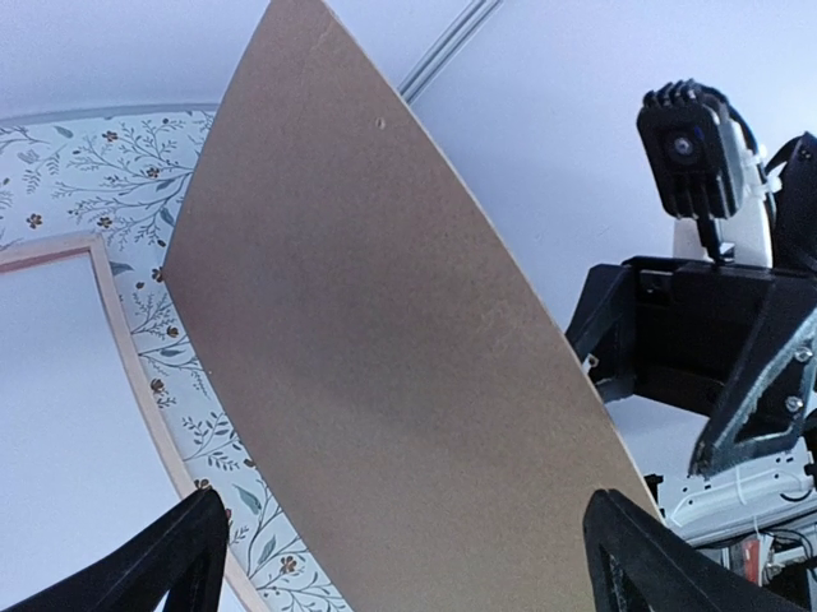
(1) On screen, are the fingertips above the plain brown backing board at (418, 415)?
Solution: no
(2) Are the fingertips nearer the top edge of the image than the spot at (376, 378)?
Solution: no
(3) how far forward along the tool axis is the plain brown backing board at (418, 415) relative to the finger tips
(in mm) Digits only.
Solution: 101
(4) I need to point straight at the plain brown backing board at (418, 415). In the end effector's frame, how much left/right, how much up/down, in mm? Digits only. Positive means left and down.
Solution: -6, 53
